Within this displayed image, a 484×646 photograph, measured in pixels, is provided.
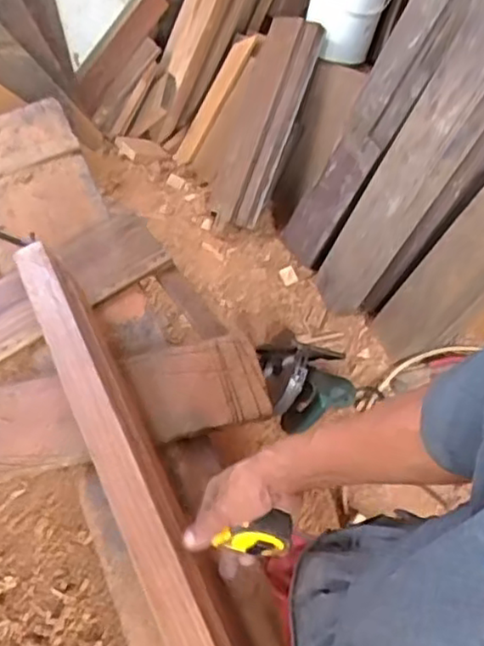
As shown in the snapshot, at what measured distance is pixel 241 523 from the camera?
2.078ft

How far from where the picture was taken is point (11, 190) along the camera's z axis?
104.7 centimetres

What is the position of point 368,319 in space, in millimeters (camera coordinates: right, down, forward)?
(295, 2, 1648)

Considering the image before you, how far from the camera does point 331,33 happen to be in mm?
1750

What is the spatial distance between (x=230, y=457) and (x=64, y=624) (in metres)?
0.541

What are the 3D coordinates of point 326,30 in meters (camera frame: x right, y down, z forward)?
(0.194, -0.702, 1.742)

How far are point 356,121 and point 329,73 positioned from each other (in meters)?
0.237

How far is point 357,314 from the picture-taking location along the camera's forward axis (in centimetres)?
165.3

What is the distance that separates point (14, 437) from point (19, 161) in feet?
1.594

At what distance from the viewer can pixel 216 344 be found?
2.924 ft

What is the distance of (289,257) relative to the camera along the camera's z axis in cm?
172.7

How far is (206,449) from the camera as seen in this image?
84.6 cm

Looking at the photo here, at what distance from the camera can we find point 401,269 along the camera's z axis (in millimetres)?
1572

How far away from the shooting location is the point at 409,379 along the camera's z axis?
1.576 metres

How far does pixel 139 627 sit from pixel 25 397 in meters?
0.326

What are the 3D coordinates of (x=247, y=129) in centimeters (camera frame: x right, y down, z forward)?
(0.2, -47.5, 175.5)
